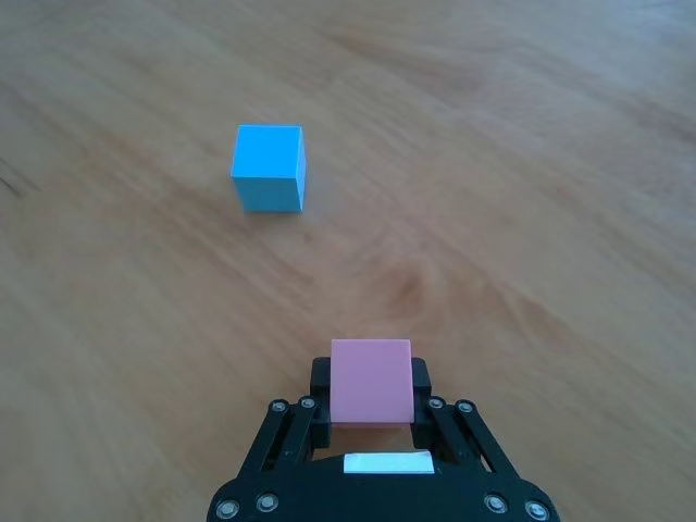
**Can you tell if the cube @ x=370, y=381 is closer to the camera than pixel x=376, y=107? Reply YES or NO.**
YES

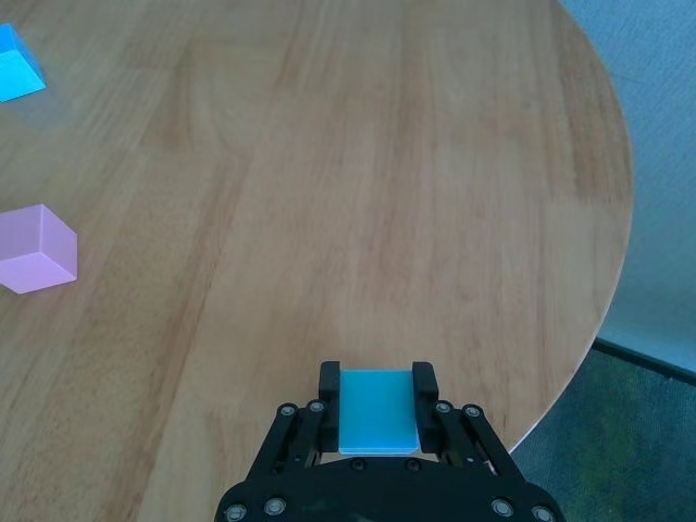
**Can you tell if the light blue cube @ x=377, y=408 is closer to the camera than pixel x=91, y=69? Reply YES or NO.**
YES

